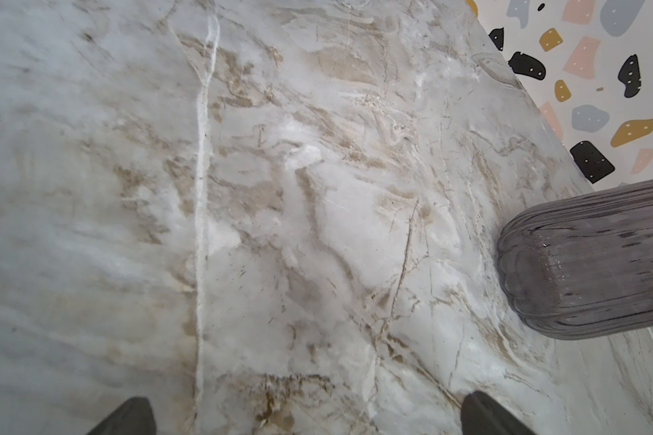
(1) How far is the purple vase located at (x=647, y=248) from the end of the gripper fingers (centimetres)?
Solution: 24
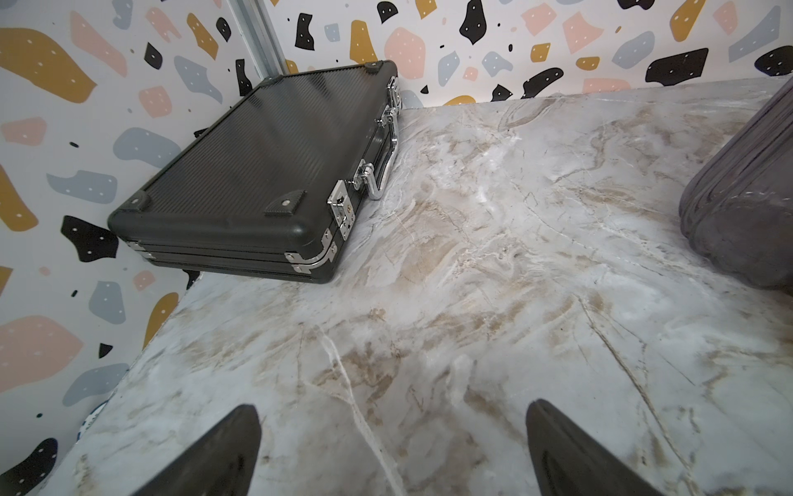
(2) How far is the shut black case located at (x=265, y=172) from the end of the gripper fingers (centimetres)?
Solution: 22
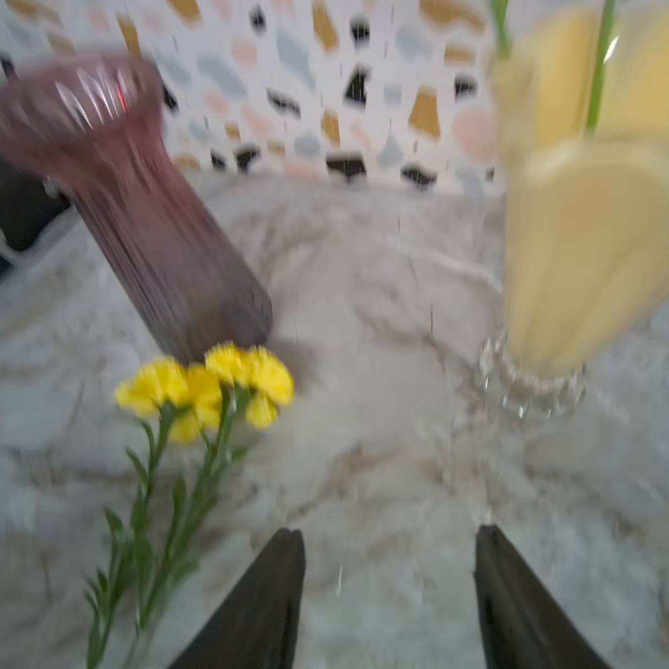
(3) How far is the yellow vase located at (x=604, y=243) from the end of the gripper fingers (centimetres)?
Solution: 14
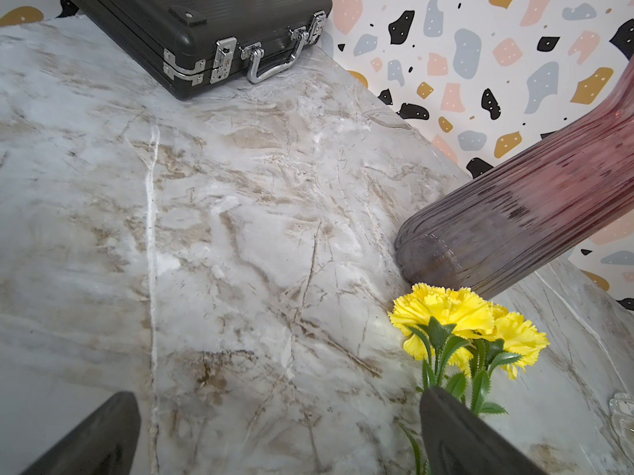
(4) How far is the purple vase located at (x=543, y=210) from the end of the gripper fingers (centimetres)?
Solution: 24
